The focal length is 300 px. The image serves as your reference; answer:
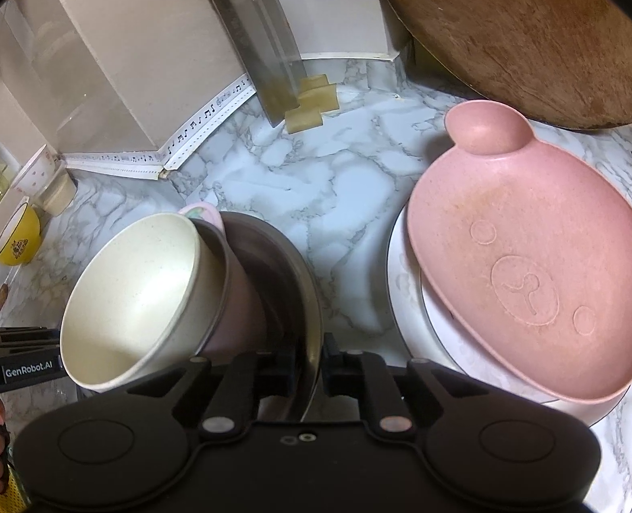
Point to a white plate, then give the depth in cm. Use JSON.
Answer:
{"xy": [400, 276], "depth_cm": 17.4}

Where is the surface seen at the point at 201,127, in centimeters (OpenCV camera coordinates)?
(-12.2, -13.9, 28.6)

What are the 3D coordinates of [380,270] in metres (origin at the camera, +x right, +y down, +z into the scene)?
(0.047, 0.010, 0.214)

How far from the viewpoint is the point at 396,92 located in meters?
0.334

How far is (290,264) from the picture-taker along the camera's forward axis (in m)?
0.148

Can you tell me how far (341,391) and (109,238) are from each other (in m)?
0.367

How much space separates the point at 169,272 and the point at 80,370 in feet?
0.275

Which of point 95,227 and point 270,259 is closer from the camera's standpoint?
point 270,259

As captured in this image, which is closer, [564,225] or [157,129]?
[564,225]

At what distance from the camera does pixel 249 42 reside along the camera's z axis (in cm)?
27.0

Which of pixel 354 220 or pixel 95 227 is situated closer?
pixel 354 220

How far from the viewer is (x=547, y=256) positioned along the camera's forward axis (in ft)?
0.525

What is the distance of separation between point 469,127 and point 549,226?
100 mm

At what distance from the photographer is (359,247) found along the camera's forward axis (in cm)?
22.9

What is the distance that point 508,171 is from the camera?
7.37 inches

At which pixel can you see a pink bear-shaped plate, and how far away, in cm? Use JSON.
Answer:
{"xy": [516, 256], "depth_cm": 16.9}

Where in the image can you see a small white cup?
(33,176)

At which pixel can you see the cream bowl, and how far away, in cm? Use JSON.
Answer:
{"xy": [142, 296], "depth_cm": 16.8}

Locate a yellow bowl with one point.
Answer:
[17,240]

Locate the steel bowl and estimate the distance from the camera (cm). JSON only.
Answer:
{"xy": [307, 284], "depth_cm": 13.8}

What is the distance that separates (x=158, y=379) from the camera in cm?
7.3

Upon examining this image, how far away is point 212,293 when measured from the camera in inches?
4.72

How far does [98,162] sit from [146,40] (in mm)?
243
